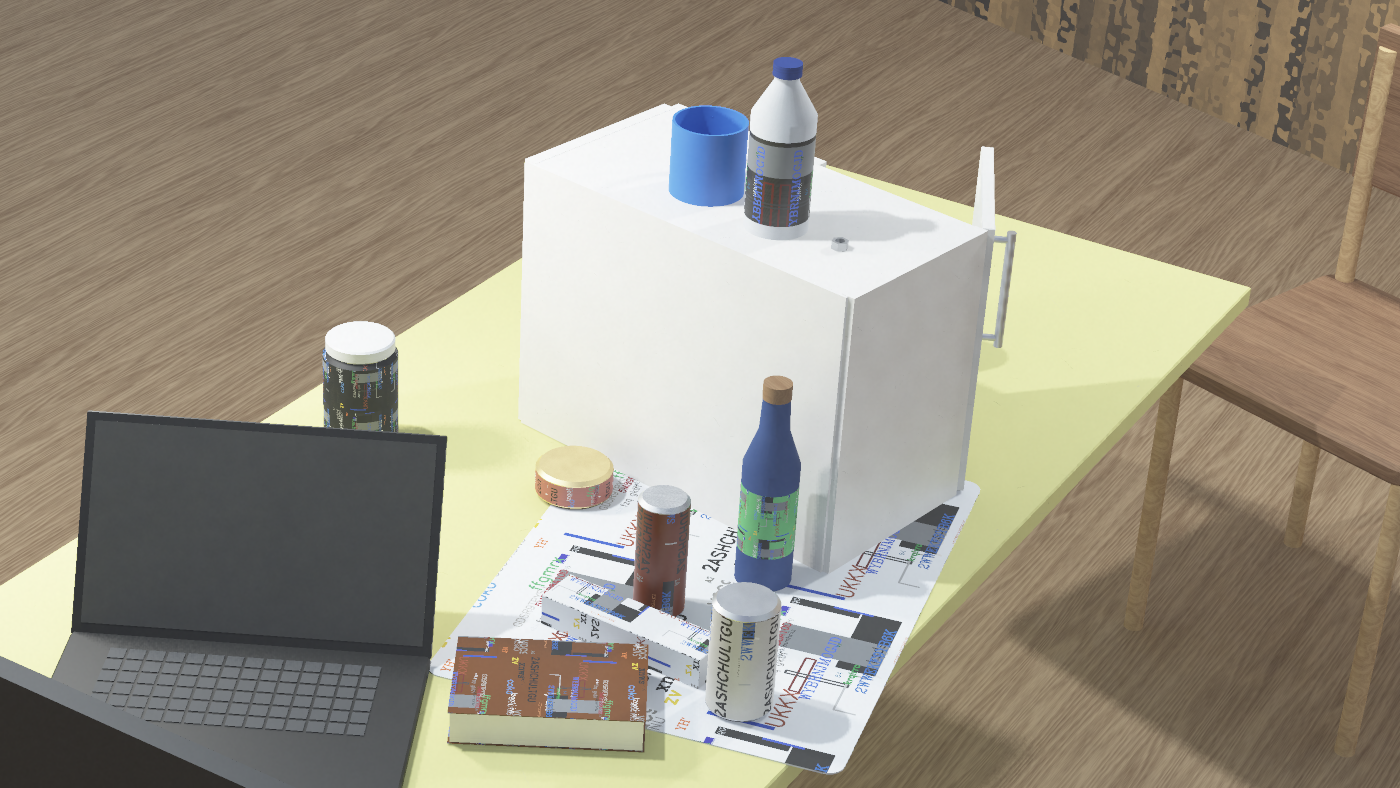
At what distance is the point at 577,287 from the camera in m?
2.859

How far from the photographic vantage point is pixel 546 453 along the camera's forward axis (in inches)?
113.15

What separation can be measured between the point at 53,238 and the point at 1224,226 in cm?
221.1

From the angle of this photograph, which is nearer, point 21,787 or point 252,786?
point 252,786

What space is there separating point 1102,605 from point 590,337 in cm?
131.2

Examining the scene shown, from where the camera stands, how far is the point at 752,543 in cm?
269.7

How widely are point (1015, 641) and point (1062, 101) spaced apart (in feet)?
6.790

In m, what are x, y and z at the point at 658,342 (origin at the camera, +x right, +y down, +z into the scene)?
(-0.044, -0.055, 2.804)

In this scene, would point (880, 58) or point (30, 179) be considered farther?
point (880, 58)

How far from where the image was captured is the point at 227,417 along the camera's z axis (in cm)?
424.6

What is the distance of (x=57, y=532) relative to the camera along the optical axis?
392.1cm

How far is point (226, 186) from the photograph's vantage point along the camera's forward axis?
5.005m

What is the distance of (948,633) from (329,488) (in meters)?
1.465

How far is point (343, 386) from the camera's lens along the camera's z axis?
285.0cm

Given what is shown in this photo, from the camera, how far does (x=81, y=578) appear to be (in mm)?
2572

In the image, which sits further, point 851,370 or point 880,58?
point 880,58

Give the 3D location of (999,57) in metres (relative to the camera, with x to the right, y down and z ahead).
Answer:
(0.660, -0.742, 5.807)
